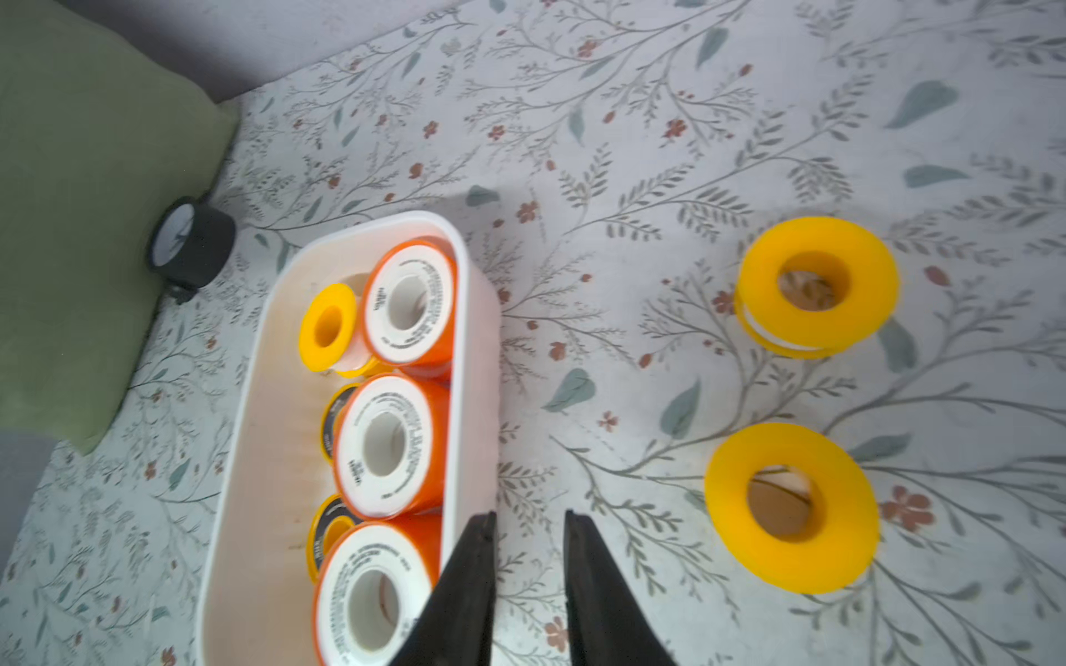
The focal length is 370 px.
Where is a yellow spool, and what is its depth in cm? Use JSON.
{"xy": [812, 560], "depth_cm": 14.1}
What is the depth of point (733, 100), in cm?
23.3
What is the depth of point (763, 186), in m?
0.212
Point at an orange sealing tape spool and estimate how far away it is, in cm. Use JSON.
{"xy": [390, 449], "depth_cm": 21.4}
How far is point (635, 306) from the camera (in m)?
0.221
